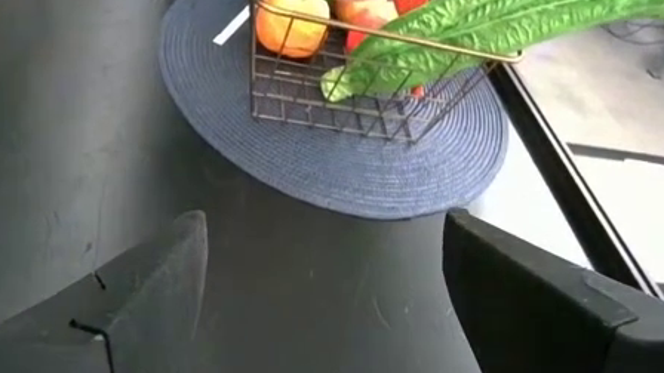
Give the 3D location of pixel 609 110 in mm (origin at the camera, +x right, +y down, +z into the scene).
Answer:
(1362, -380, 2463)

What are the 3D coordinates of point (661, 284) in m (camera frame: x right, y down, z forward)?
(1.124, 0.334, 1.768)

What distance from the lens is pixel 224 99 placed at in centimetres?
40.9

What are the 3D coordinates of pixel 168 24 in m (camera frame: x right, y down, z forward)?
(-0.160, -0.158, 0.448)

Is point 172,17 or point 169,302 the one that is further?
point 172,17

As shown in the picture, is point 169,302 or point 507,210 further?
point 507,210

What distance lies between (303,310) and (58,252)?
155 millimetres

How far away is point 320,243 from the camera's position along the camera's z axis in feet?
1.153

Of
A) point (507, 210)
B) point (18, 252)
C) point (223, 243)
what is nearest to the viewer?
point (18, 252)

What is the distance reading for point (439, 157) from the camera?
0.454m

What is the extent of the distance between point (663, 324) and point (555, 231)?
41.1 centimetres

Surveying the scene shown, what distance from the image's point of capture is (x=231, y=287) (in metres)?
0.306

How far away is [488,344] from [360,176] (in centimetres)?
31.7

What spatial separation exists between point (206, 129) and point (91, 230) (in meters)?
0.124

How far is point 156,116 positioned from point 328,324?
0.680ft

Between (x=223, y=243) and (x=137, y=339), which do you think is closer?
(x=137, y=339)

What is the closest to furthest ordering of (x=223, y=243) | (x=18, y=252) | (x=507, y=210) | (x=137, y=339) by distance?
(x=137, y=339) < (x=18, y=252) < (x=223, y=243) < (x=507, y=210)

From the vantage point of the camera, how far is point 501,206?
0.442 metres

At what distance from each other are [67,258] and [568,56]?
9.596 ft

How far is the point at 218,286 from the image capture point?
0.995ft

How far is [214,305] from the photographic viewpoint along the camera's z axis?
0.965 ft

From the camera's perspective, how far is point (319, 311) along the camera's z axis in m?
0.317

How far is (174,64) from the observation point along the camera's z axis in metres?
0.417
